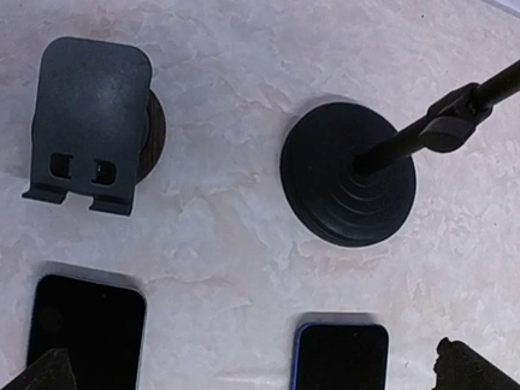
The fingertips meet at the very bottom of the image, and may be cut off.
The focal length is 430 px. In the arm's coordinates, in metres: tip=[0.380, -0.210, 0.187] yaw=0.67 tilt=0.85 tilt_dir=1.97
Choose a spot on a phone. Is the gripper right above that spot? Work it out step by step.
Phone: at (341, 359)
Going straight down, the gripper lands at: (176, 337)
Error right in the picture ≈ 0.111 m
Error up in the picture ≈ -0.019 m
Picture right, in the arm's axes = (cos(yaw), sin(yaw)) = (cos(0.67), sin(0.67)) = (0.784, 0.621)
Picture up, in the arm's axes = (-sin(yaw), cos(yaw)) = (-0.621, 0.784)
Move = error right × picture right + error up × picture up = 0.111 × (0.784, 0.621) + (-0.019) × (-0.621, 0.784) = (0.099, 0.054) m
Goal = tip + move = (0.380, -0.210) + (0.099, 0.054) = (0.479, -0.156) m
Distance to move = √(0.099² + 0.054²) = 0.113 m
Lined up (within 0.02 m)? 0.113 ≥ 0.02, so no
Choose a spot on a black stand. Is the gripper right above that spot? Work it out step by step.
Black stand: at (347, 163)
Going straight down, the gripper lands at: (176, 337)
Error right in the picture ≈ 0.119 m
Error up in the picture ≈ 0.120 m
Picture right, in the arm's axes = (cos(yaw), sin(yaw)) = (cos(0.67), sin(0.67)) = (0.784, 0.621)
Picture up, in the arm's axes = (-sin(yaw), cos(yaw)) = (-0.621, 0.784)
Move = error right × picture right + error up × picture up = 0.119 × (0.784, 0.621) + 0.120 × (-0.621, 0.784) = (0.019, 0.168) m
Goal = tip + move = (0.380, -0.210) + (0.019, 0.168) = (0.399, -0.042) m
Distance to move = √(0.019² + 0.168²) = 0.169 m
Lined up (within 0.02 m)? 0.169 ≥ 0.02, so no
